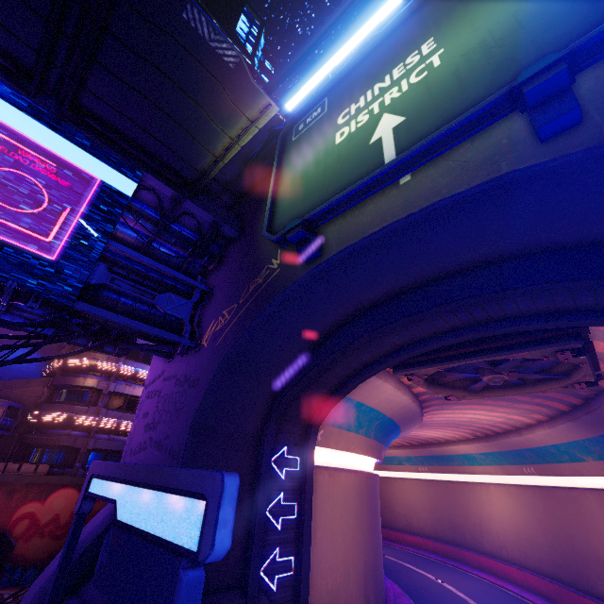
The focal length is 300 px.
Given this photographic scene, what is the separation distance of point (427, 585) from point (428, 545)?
1375 cm

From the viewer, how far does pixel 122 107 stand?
8203 millimetres

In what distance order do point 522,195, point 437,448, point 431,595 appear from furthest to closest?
point 437,448
point 431,595
point 522,195

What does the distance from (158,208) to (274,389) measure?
24.9 ft

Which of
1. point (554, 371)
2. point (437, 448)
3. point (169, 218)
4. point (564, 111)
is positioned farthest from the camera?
point (437, 448)

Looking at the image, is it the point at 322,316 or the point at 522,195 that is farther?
the point at 322,316

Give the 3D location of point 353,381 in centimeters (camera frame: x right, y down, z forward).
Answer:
(188, 291, 1102)

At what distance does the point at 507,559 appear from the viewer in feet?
92.7

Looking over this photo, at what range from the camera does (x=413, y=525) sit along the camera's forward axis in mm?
39719

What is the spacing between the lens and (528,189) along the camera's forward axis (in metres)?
5.15

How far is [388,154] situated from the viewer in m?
6.30

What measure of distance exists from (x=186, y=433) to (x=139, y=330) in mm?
3354

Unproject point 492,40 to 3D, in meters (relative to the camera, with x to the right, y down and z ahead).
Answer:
(3.49, -4.80, 5.54)

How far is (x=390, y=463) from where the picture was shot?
44.8 meters

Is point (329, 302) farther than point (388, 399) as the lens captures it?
No

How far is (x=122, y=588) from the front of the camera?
4105 millimetres

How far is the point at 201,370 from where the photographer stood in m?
9.48

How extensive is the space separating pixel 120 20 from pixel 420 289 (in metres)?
9.40

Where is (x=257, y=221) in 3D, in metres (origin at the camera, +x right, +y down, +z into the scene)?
(-1.65, -2.96, 11.09)

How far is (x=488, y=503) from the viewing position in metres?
31.2

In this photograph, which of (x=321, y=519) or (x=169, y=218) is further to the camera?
(x=321, y=519)

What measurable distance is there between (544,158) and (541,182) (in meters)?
0.45

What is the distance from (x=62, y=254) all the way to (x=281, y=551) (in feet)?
35.2
